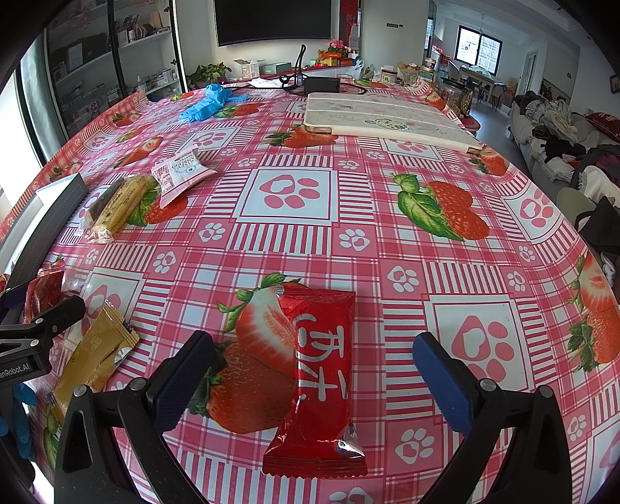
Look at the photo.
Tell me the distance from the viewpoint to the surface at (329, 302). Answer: 110 mm
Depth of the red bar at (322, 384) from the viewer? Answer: 84 mm
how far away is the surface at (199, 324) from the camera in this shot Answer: 117 mm
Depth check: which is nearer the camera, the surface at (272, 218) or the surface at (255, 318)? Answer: The surface at (255, 318)
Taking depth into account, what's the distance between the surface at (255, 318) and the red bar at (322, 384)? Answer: 53 mm
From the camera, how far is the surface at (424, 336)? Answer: 99 mm
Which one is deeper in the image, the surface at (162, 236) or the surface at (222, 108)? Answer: The surface at (222, 108)
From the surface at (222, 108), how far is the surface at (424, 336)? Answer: 457 mm
